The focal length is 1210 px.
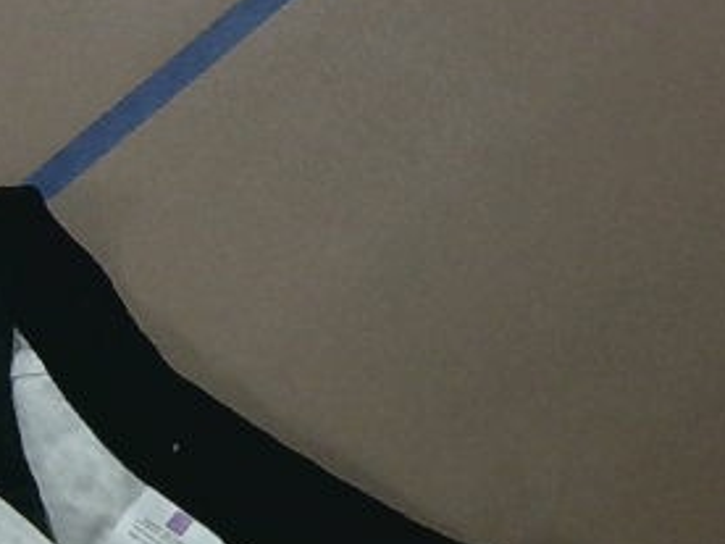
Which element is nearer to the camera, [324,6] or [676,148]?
[676,148]

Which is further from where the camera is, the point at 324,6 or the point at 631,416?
the point at 324,6

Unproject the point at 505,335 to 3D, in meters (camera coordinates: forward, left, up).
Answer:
(0.313, -0.037, -0.016)

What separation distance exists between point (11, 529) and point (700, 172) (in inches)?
7.96

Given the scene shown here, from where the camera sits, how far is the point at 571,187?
32.1cm

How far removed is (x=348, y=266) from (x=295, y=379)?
3.3 centimetres

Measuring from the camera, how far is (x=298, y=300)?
324 mm

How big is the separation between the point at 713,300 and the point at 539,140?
6.1 cm

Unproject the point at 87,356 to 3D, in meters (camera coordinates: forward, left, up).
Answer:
(0.327, 0.075, -0.023)

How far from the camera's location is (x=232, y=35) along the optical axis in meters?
0.35

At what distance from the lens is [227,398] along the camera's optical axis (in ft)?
1.05

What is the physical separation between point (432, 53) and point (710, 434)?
12.6 centimetres

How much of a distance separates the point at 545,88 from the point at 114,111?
12.2 cm

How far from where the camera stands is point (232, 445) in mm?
314

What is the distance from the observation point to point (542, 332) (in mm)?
312

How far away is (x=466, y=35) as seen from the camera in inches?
13.28

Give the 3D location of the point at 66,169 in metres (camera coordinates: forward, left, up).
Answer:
(0.345, 0.084, 0.029)

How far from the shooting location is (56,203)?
343 millimetres

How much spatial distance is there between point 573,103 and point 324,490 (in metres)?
0.12

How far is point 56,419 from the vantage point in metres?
0.32
